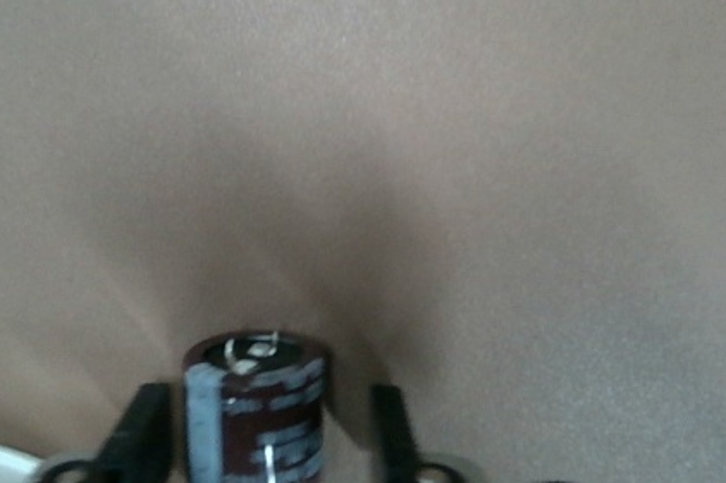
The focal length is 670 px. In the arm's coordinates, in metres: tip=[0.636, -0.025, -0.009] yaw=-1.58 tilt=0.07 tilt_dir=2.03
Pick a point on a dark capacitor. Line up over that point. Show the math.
Dark capacitor: pixel (255, 461)
Going straight down, the gripper lands at: (268, 443)
Offset right in the image ≈ 0.002 m
Offset up in the image ≈ 0.010 m (measured parallel to the ground, though from here the point appears below the landing spot)
Image right, in the arm's axes = (cos(yaw), sin(yaw)) = (cos(-1.58), sin(-1.58)) = (-0.009, -1.000)
Image up, in the arm's axes = (-sin(yaw), cos(yaw)) = (1.000, -0.009)
Move = offset right * image right + offset up * image up = 0.002 * (-0.009, -1.000) + 0.010 * (1.000, -0.009) = (0.010, -0.002) m
Goal = tip + move = (0.636, -0.025) + (0.010, -0.002) = (0.646, -0.027) m
Length of the move = sqrt(0.010^2 + (-0.002)^2) = 0.010 m
Lined up to begin with (within 0.02 m)? 0.010 < 0.02, so yes
